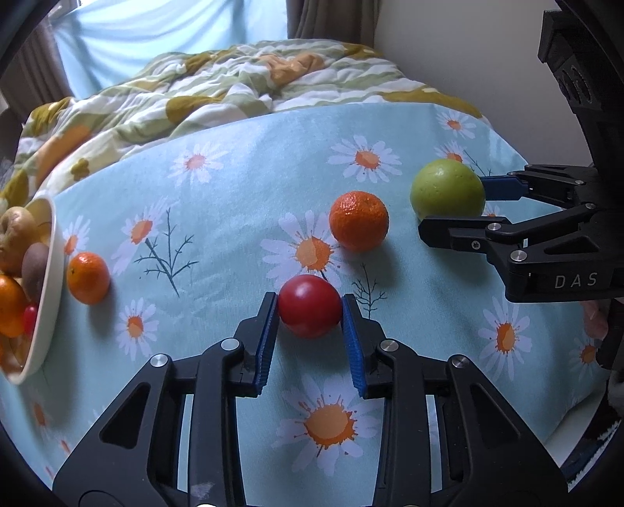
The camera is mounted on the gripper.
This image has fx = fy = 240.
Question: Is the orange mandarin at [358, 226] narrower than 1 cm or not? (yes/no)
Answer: no

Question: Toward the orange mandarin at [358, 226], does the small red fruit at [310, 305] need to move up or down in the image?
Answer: up

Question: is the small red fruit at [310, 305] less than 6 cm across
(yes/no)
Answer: yes

